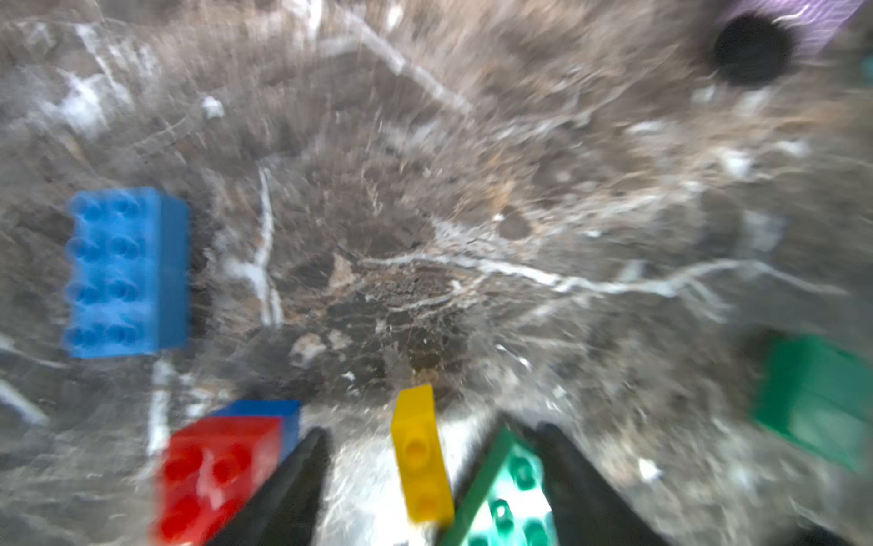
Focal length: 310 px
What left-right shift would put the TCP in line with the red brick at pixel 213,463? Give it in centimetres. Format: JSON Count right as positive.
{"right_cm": -7}
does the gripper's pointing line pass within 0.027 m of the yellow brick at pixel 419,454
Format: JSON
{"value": true}
